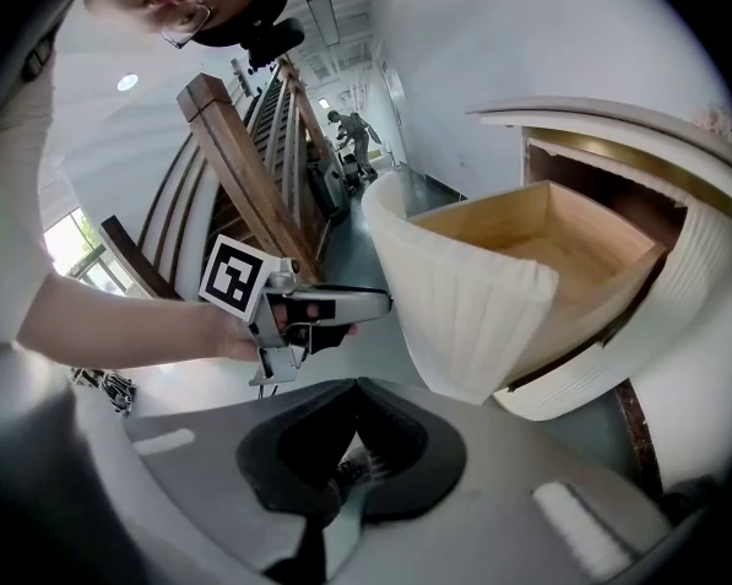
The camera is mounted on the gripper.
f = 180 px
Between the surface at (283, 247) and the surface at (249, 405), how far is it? 89.3 centimetres
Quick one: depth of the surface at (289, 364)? 19.3 centimetres
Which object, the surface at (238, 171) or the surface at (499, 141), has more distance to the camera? The surface at (499, 141)
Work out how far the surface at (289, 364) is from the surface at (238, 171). 81.3 centimetres
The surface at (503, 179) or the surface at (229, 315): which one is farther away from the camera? The surface at (503, 179)
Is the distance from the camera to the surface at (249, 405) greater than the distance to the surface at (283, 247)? No
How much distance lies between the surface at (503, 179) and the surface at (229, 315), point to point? 136.2 centimetres
